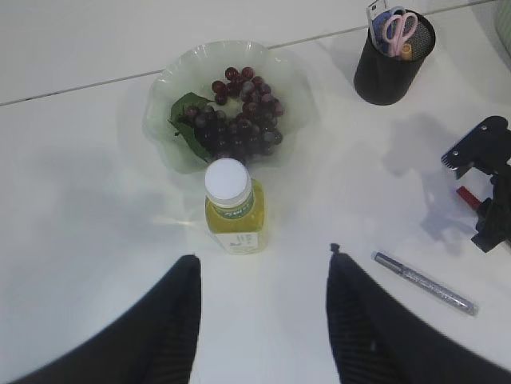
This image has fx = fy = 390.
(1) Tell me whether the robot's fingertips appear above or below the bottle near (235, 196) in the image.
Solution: below
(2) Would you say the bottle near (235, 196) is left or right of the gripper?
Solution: left
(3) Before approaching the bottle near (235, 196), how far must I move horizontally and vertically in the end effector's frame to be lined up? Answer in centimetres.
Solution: 2.1 cm left, then 5.8 cm down
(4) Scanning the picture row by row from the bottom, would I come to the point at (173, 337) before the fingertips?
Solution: yes
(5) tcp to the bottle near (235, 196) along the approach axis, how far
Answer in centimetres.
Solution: 20.0 cm
